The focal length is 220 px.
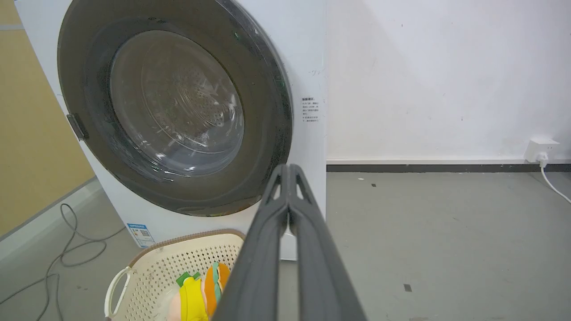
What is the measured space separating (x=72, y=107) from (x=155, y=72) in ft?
0.635

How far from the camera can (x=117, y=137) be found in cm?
49.3

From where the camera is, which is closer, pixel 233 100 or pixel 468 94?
pixel 233 100

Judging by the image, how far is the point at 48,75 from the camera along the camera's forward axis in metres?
0.448

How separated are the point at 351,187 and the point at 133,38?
34.11 inches

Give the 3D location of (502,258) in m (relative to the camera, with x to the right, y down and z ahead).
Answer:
(0.629, 0.285, 0.586)

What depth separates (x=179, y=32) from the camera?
1.153ft

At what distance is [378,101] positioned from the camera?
0.866 metres

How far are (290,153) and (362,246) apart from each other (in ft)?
1.424

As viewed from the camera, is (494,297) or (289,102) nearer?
(289,102)

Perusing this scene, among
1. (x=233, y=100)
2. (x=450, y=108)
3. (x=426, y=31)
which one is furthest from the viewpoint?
(x=450, y=108)

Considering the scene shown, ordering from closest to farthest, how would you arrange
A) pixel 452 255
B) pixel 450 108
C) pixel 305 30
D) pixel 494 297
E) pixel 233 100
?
pixel 305 30 < pixel 233 100 < pixel 494 297 < pixel 452 255 < pixel 450 108

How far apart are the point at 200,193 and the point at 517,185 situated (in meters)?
1.192

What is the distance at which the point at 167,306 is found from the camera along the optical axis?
21.97 inches

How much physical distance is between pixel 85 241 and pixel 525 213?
1612mm

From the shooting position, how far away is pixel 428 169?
96.6cm

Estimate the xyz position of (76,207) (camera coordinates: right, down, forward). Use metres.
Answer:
(-0.984, 0.235, 1.006)

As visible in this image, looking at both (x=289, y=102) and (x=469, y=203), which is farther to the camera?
(x=469, y=203)

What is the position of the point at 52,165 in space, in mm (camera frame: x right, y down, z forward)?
(-1001, 30, 909)

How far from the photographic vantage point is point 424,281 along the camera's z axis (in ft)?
1.848

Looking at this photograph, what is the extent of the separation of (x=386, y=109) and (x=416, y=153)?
24.8 cm

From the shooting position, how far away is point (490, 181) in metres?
0.879

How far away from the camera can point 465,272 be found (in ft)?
1.863
